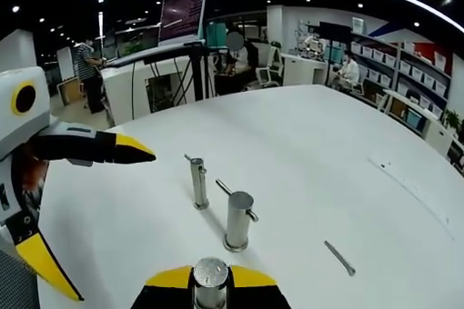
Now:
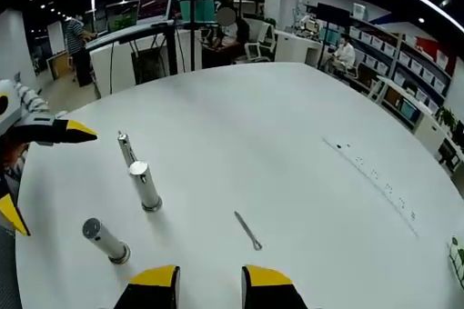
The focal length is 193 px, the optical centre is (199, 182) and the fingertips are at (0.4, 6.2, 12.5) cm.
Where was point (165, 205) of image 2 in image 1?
[252, 243]
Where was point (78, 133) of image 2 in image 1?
[131, 150]
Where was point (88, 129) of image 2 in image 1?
[144, 147]
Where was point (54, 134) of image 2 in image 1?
[95, 150]
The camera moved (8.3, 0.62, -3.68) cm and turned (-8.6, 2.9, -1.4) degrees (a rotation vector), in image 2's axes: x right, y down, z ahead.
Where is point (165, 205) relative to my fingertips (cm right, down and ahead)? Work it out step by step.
Same point in image 1: (252, 243)
Lens distortion: small
Without the rotation = (252, 243) rotated by (8.6, -2.9, 1.4) degrees = (239, 213)
Disparity in x = 239 − 165 = 74 px
Pixels from centre = 239 − 199 = 40 px
Depth = (focal length × move right − pixels from centre × move ahead) ÷ disparity = (193 × 8.3 − 40 × (-3.68)) ÷ 74 = (1601.9 − (-147.2)) ÷ 74 = 1749.1 ÷ 74 = 23.6 cm
Right of the camera ≈ -4.3 cm
Down from the camera ≈ 2.9 cm
From the fingertips = (right, down, depth) − fingertips = (-4.3, 2.9, 23.6) − (0.4, 6.2, 12.5) = (-4.7, -3.3, 11.1) cm
Would closing now pinch that exact spot? no
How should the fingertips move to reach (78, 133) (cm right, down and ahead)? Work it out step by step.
Same point in image 1: (131, 150)
Lens distortion: too large to triangulate
Depth by eye ≈ 21.5 cm
Right of the camera ≈ -16.2 cm
Down from the camera ≈ -6.6 cm
From the fingertips = (right, down, depth) − fingertips = (-16.2, -6.6, 21.5) − (0.4, 6.2, 12.5) = (-16.6, -12.8, 9.0) cm
Would closing now pinch that exact spot? no
